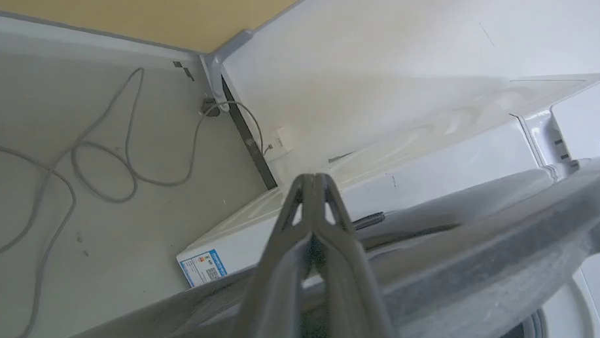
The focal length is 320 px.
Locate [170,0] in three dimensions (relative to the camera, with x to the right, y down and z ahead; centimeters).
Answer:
(-28.8, -37.4, 71.8)

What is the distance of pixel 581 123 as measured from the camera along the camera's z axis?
0.440m

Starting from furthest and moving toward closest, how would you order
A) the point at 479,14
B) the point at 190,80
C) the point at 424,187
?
the point at 190,80 → the point at 479,14 → the point at 424,187

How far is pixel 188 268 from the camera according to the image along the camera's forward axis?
0.733m

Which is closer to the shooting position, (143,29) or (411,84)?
(143,29)

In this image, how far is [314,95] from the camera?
110.1cm

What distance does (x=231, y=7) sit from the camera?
0.823 m

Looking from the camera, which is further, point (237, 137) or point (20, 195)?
point (237, 137)

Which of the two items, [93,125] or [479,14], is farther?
[479,14]

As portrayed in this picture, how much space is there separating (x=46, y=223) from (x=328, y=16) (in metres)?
0.920

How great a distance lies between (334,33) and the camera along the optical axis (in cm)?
103.5

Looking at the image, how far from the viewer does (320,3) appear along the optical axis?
3.392 ft

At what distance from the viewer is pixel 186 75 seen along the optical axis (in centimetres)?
105.4

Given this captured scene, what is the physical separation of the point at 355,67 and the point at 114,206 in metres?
0.775

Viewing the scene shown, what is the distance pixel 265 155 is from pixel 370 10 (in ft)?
2.005

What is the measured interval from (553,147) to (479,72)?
0.536 meters

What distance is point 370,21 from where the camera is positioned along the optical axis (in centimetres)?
98.3

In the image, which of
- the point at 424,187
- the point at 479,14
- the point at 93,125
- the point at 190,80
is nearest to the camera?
the point at 424,187

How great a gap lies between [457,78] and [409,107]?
160 millimetres

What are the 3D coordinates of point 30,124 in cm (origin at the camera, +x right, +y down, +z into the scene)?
(-50.2, -8.2, 60.9)

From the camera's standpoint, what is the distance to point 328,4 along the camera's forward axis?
3.358ft

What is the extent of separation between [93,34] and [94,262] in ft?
1.736

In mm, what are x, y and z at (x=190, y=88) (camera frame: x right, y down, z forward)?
(-350, -258, 1043)
